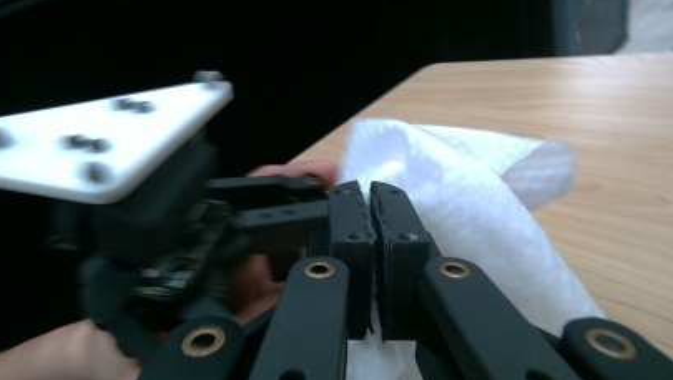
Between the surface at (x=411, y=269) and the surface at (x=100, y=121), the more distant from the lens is the surface at (x=100, y=121).
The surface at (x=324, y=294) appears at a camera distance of 0.063 m.
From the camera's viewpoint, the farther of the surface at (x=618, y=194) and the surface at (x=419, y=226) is the surface at (x=618, y=194).
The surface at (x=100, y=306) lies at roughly 0.121 m from the camera.
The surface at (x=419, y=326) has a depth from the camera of 0.077 m.
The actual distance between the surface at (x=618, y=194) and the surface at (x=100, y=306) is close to 0.331 m.
